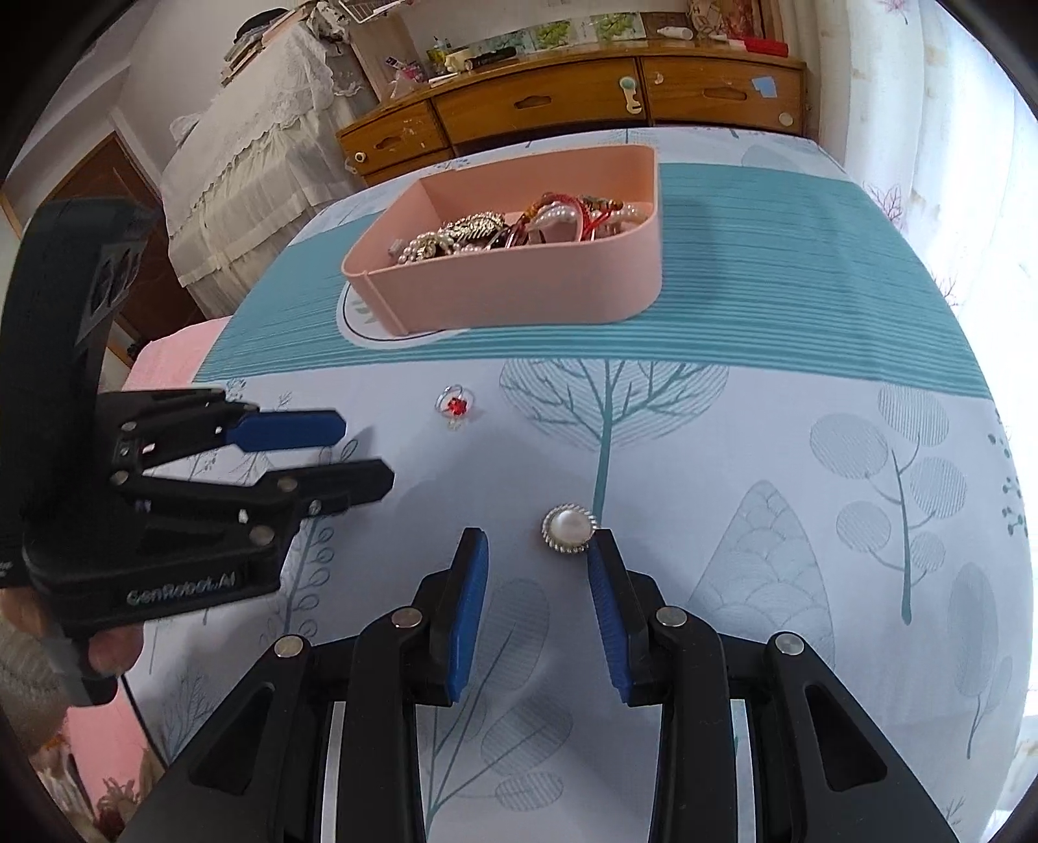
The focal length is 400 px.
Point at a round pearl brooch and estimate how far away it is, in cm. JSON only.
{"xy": [569, 529], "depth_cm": 14.4}
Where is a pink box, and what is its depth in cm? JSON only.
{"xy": [519, 286], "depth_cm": 19.1}
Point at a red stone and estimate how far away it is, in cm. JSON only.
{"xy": [456, 404], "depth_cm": 19.4}
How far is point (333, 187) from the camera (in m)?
1.196
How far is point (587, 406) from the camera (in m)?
0.176
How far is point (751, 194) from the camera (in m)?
0.242
